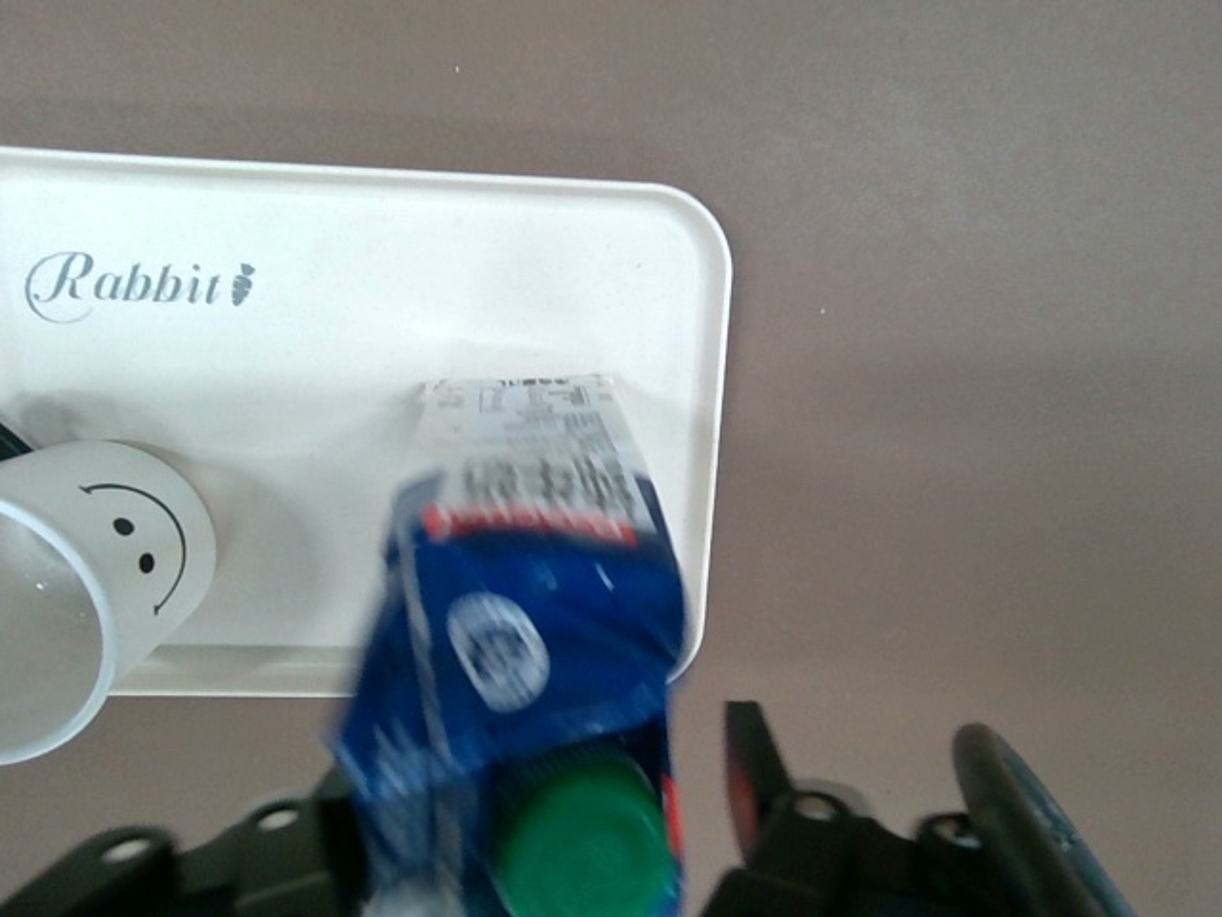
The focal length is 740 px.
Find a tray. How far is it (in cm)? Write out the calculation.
Position in the image: (249, 319)
Edges: (339, 691), (368, 170)
Size in pixels = sqrt((368 - 339)^2 + (691 - 170)^2) = 522 px
Real size ≈ 22.3 cm
Distance from the camera = focal length * real size / size in pixels = 740 * 22.3 / 522 = 31.6 cm
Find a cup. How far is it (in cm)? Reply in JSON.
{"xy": [107, 543], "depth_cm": 24.4}
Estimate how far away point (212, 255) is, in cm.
28.5
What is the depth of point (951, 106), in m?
0.297
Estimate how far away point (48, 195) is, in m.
0.277
